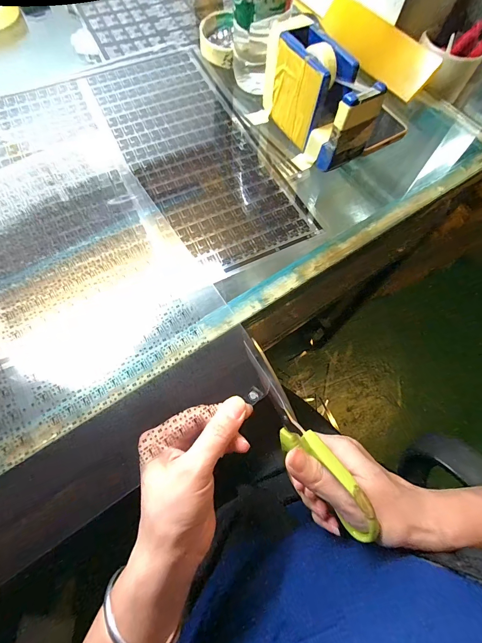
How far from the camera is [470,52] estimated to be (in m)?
0.41

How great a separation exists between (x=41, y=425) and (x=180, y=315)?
0.13 m

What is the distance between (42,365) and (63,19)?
57.1 cm

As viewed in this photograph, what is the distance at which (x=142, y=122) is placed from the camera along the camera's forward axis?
364 mm

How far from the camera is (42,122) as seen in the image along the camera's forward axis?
35.6 centimetres

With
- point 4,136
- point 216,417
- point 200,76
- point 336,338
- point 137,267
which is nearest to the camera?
point 216,417

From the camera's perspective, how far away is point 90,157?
33.4cm

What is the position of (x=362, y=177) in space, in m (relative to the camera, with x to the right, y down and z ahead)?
(0.223, -0.264, 0.558)

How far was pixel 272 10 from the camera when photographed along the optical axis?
1.033 feet

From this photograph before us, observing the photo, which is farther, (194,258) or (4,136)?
(4,136)

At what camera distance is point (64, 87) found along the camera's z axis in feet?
1.26

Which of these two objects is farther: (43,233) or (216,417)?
(43,233)

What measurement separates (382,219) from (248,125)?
0.20m

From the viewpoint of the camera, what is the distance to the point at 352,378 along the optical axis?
1067 millimetres

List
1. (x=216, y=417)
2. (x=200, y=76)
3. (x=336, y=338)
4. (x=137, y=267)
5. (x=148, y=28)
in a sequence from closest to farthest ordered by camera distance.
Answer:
(x=216, y=417), (x=137, y=267), (x=200, y=76), (x=148, y=28), (x=336, y=338)

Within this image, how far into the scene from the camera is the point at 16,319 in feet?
0.85

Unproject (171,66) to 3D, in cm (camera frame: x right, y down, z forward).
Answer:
(-9.2, -33.9, 40.5)

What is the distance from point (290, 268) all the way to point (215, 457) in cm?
18.1

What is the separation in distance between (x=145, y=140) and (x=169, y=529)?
38.1 cm

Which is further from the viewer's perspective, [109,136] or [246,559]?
[109,136]

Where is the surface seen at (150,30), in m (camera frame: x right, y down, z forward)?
(-0.130, -0.419, 0.439)

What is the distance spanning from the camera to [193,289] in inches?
10.84

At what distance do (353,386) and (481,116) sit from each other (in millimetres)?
825
